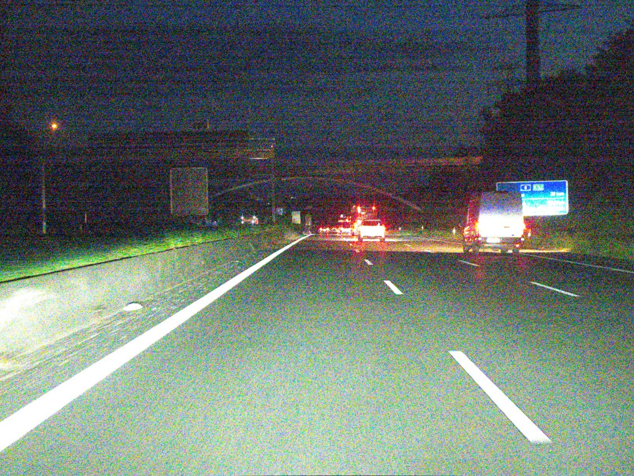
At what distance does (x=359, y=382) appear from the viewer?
41.0 ft

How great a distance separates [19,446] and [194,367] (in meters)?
4.70

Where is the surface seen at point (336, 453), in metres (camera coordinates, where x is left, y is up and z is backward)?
(-0.13, -1.38, -8.78)

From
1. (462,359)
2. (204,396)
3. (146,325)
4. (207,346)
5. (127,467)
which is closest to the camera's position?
(127,467)

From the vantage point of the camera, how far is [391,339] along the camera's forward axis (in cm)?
1704

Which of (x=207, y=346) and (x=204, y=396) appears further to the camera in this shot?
(x=207, y=346)

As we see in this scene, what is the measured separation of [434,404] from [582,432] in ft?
5.21

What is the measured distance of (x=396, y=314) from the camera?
2133 centimetres

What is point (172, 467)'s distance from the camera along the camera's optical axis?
27.2 feet

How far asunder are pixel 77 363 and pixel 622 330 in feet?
26.7

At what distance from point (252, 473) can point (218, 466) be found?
25 centimetres

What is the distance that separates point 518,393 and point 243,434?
3266 millimetres

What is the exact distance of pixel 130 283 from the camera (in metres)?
22.5

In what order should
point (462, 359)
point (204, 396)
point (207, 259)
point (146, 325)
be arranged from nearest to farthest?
point (204, 396) → point (462, 359) → point (146, 325) → point (207, 259)

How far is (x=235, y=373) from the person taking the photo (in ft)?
43.6

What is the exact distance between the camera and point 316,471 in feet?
26.7

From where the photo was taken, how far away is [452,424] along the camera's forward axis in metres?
10.1

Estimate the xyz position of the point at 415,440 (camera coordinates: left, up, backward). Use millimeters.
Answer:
(-673, -1379, -9292)

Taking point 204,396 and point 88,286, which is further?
point 88,286

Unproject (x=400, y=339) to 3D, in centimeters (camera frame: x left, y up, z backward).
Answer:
(-105, -126, -1703)

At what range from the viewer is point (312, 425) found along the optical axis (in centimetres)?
995

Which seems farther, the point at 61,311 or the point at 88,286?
the point at 88,286

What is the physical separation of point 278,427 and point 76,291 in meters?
8.64
